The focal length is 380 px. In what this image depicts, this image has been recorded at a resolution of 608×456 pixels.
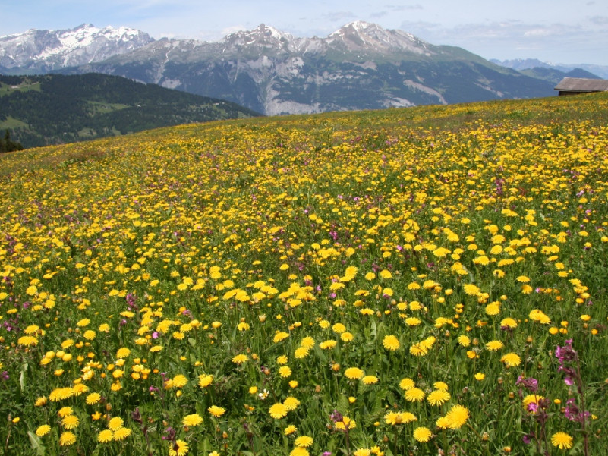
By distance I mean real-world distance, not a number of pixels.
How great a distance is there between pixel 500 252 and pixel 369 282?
1.66 m

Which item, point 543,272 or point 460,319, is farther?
point 543,272

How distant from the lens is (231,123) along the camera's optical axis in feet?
115

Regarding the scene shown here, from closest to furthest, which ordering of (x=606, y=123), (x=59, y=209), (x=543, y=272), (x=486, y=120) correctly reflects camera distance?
(x=543, y=272) → (x=59, y=209) → (x=606, y=123) → (x=486, y=120)

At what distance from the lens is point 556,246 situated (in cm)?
485

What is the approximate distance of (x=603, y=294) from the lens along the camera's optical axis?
13.7 feet

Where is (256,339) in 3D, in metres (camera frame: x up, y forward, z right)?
(-1.19, 4.08, -0.50)

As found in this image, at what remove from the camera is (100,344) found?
14.8 ft

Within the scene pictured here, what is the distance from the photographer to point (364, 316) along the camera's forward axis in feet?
13.9

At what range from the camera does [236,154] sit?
53.5ft

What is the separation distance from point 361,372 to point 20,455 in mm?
2786

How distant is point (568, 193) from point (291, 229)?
5.33 meters

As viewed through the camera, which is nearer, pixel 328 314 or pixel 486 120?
pixel 328 314

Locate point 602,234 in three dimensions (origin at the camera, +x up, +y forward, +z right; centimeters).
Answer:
(-8, 542, 418)

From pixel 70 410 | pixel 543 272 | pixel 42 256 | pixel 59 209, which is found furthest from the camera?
pixel 59 209

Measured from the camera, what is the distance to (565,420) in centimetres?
270

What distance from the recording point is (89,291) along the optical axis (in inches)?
251

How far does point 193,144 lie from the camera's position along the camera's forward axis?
21.1 metres

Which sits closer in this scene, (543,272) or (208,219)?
(543,272)

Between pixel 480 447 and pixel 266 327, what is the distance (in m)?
2.47

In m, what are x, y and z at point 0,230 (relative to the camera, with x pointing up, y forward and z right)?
(-0.06, 10.50, -8.36)

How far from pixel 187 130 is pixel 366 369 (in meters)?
32.1

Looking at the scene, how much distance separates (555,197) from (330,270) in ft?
16.0
